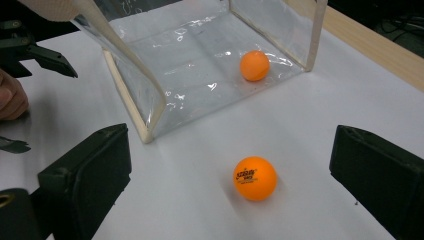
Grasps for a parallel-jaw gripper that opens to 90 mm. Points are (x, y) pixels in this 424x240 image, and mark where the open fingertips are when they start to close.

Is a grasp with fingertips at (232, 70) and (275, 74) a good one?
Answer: Yes

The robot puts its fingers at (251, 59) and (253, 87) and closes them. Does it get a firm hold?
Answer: Yes

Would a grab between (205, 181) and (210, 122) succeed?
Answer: No

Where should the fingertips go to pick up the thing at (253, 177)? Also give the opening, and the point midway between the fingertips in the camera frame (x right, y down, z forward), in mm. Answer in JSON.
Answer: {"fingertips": [[223, 172], [284, 194]], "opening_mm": 60, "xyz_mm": [40, 62, 210]}

